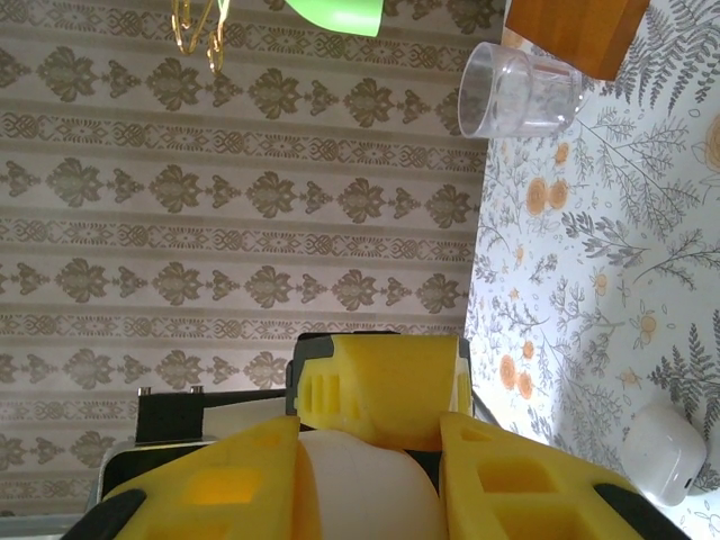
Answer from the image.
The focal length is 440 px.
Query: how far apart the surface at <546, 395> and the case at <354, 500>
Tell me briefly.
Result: 41.3 centimeters
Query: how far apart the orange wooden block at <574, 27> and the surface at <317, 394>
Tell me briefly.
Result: 40.5 centimeters
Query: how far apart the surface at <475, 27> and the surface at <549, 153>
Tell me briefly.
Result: 30.2 centimeters
